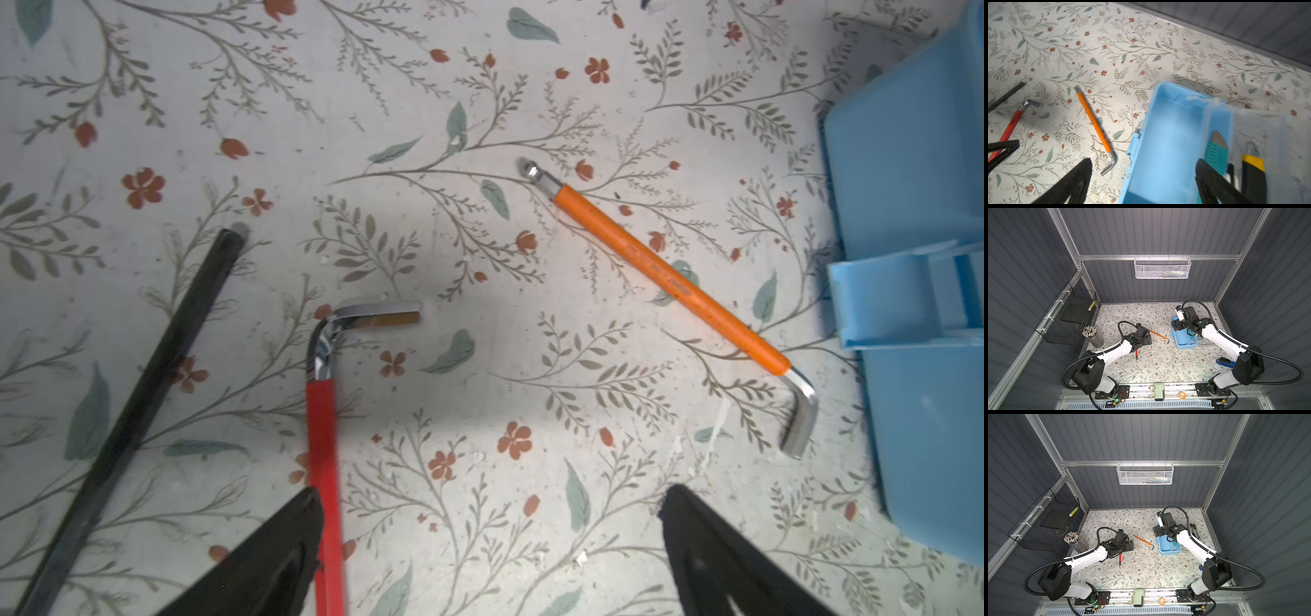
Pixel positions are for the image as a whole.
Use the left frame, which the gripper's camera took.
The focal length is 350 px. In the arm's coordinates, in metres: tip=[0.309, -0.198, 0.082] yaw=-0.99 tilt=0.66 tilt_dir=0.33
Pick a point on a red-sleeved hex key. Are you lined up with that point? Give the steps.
Red-sleeved hex key: pixel (322, 427)
Spot straight below the gripper: (461, 449)
Error right in the picture ~ -0.060 m
Error up in the picture ~ 0.013 m
Picture right, in the arm's axes = (cos(yaw), sin(yaw)) = (cos(-0.99), sin(-0.99)) = (0.549, -0.836)
Picture up, in the arm's axes = (-sin(yaw), cos(yaw)) = (0.836, 0.549)
Move = error right * picture right + error up * picture up = -0.060 * (0.549, -0.836) + 0.013 * (0.836, 0.549) = (-0.022, 0.057) m
Goal = tip + move = (0.309, -0.198) + (-0.022, 0.057) = (0.287, -0.141) m
Distance to move = sqrt((-0.022)**2 + 0.057**2) = 0.061 m
Lined up (within 0.02 m)? 0.061 >= 0.02, so no
